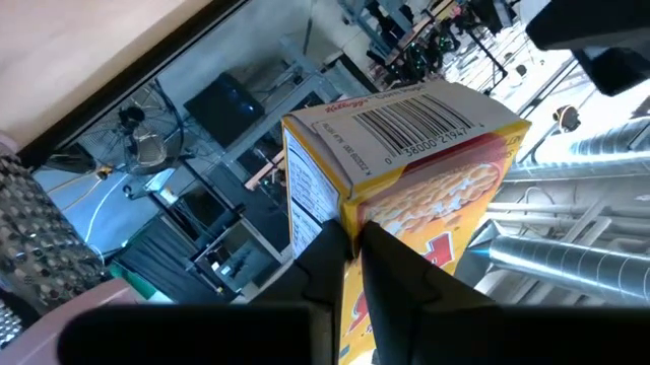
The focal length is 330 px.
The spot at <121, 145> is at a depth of 4.9ft.
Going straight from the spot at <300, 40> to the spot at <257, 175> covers 5.1ft.
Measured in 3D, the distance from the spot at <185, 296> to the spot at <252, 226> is 3.7ft.
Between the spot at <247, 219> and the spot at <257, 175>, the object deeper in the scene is the spot at <247, 219>.
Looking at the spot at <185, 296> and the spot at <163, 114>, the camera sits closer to the spot at <163, 114>.
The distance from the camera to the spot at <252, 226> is 11.4ft.
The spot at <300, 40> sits 11.3ft from the camera.
